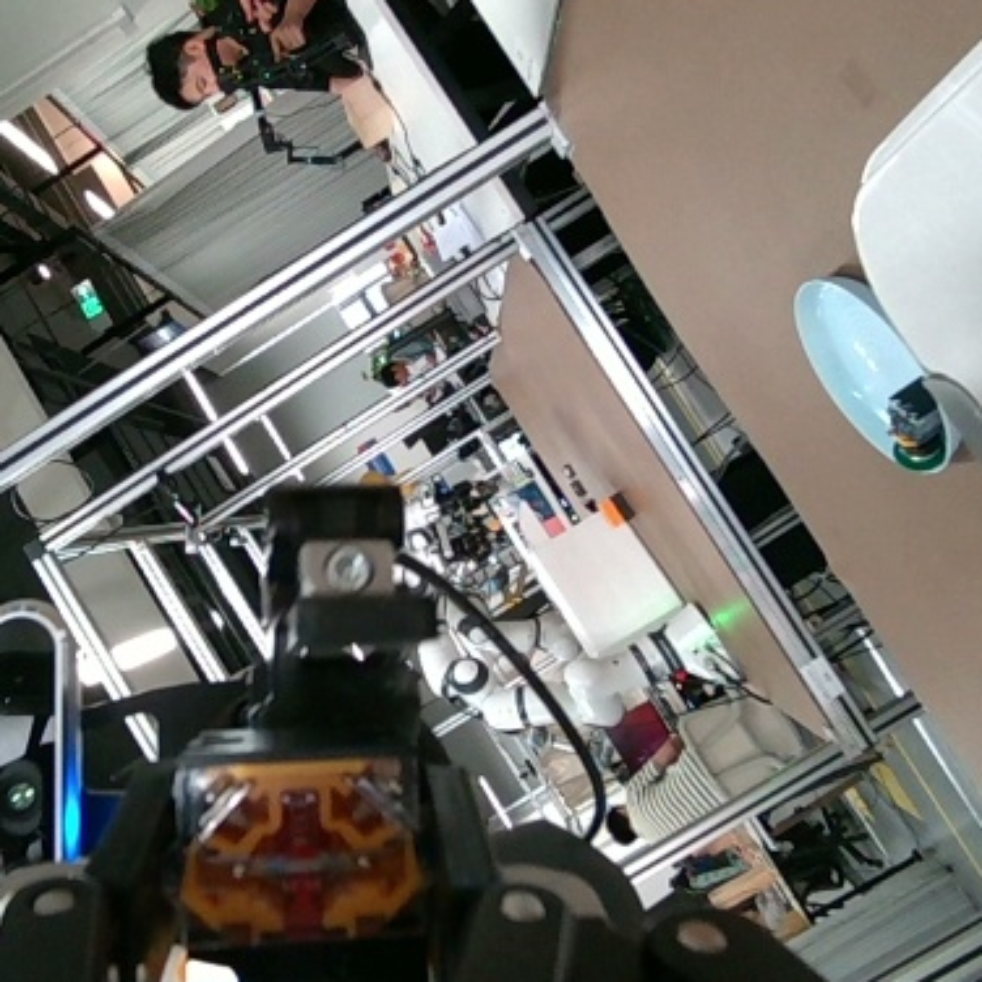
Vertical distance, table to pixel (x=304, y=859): 390 mm
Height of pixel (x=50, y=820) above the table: 503 mm
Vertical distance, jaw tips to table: 394 mm
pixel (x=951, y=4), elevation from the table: 0 mm
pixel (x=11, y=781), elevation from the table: 507 mm
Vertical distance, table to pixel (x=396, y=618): 364 mm
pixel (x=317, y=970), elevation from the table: 395 mm
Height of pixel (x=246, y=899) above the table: 399 mm
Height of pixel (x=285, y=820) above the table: 389 mm
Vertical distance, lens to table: 343 mm
